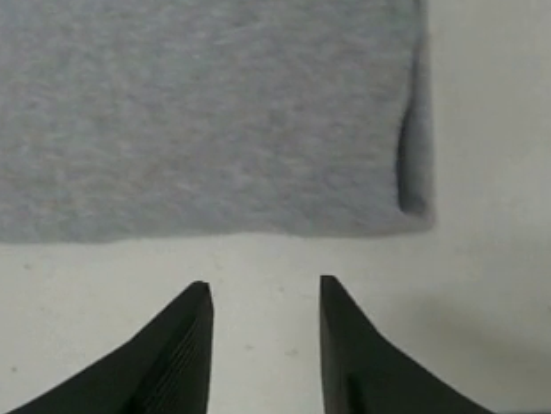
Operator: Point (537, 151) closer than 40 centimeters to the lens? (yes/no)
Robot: Yes
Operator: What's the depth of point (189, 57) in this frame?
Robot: 24.0 centimeters
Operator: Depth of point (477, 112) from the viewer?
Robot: 17.9 centimeters
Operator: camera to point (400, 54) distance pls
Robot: 19.1 centimeters
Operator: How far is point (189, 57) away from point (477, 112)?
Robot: 10.6 centimeters
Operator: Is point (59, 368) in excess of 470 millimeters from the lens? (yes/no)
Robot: No
